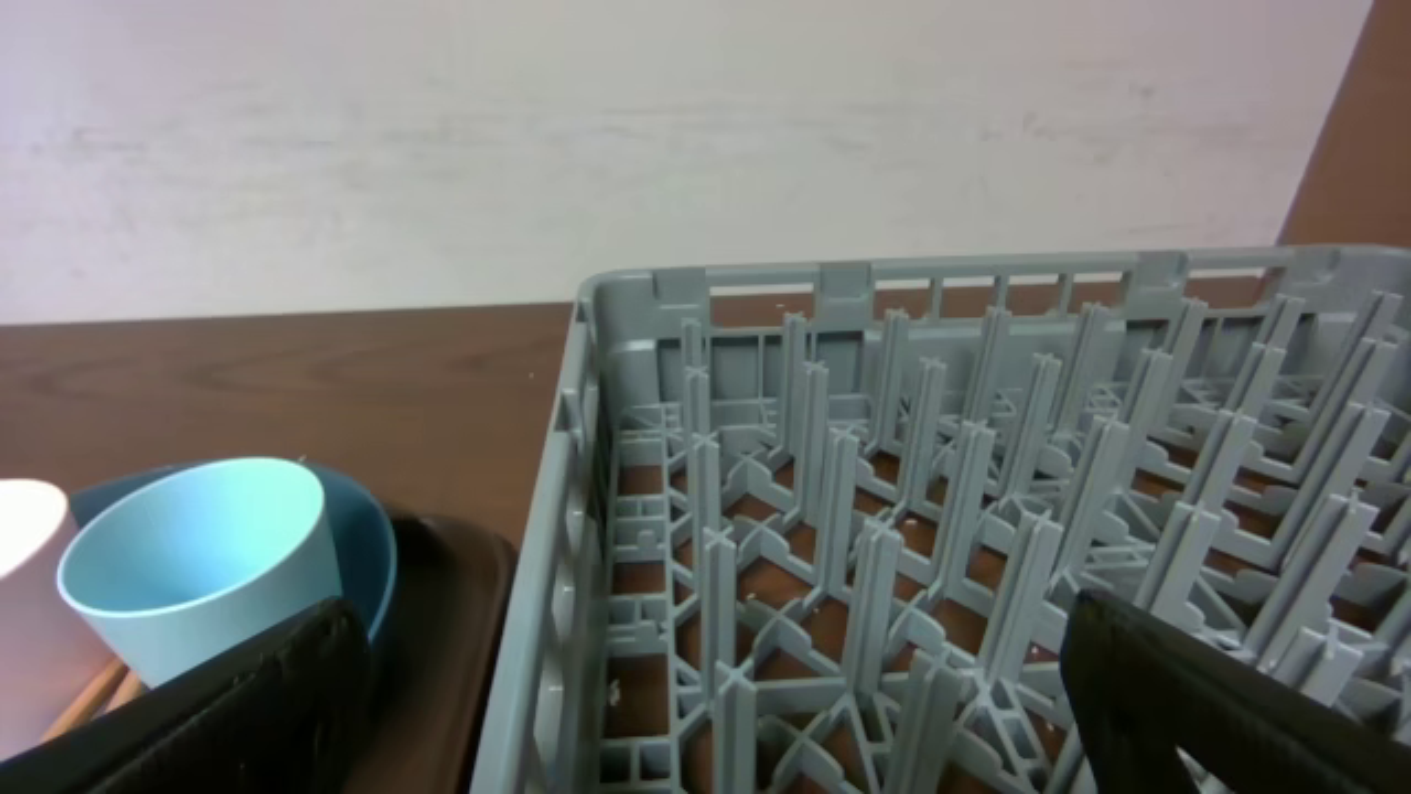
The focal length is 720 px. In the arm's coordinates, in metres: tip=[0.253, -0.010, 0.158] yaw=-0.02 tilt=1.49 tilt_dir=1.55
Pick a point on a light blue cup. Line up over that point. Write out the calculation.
Light blue cup: at (203, 559)
Going straight down, the gripper lands: below the image
Error right in the image ≈ -0.193 m
Error up in the image ≈ 0.138 m
Image right, in the arm's axes = (cos(yaw), sin(yaw)) = (cos(-0.02), sin(-0.02)) = (1.000, -0.020)
Image up, in the arm's axes = (-sin(yaw), cos(yaw)) = (0.020, 1.000)
Move = error right × image right + error up × image up = -0.193 × (1.000, -0.020) + 0.138 × (0.020, 1.000) = (-0.190, 0.142) m
New position = tip + move = (0.253, -0.010) + (-0.190, 0.142) = (0.063, 0.132) m
Distance to move = √((-0.190)² + 0.142²) = 0.237 m
Already lined up (within 0.02 m)? 0.237 ≥ 0.02, so no
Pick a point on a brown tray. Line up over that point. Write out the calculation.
Brown tray: at (453, 559)
Going straight down, the gripper lands: below the image
Error right in the image ≈ -0.126 m
Error up in the image ≈ 0.198 m
Image right, in the arm's axes = (cos(yaw), sin(yaw)) = (cos(-0.02), sin(-0.02)) = (1.000, -0.020)
Image up, in the arm's axes = (-sin(yaw), cos(yaw)) = (0.020, 1.000)
Move = error right × image right + error up × image up = -0.126 × (1.000, -0.020) + 0.198 × (0.020, 1.000) = (-0.122, 0.201) m
New position = tip + move = (0.253, -0.010) + (-0.122, 0.201) = (0.131, 0.191) m
Distance to move = √((-0.122)² + 0.201²) = 0.235 m
Already lined up (within 0.02 m)? 0.235 ≥ 0.02, so no
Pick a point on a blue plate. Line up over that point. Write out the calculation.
Blue plate: at (364, 541)
Going straight down, the gripper lands: below the image
Error right in the image ≈ -0.146 m
Error up in the image ≈ 0.166 m
Image right, in the arm's axes = (cos(yaw), sin(yaw)) = (cos(-0.02), sin(-0.02)) = (1.000, -0.020)
Image up, in the arm's axes = (-sin(yaw), cos(yaw)) = (0.020, 1.000)
Move = error right × image right + error up × image up = -0.146 × (1.000, -0.020) + 0.166 × (0.020, 1.000) = (-0.143, 0.169) m
New position = tip + move = (0.253, -0.010) + (-0.143, 0.169) = (0.110, 0.159) m
Distance to move = √((-0.143)² + 0.169²) = 0.221 m
Already lined up (within 0.02 m)? 0.221 ≥ 0.02, so no
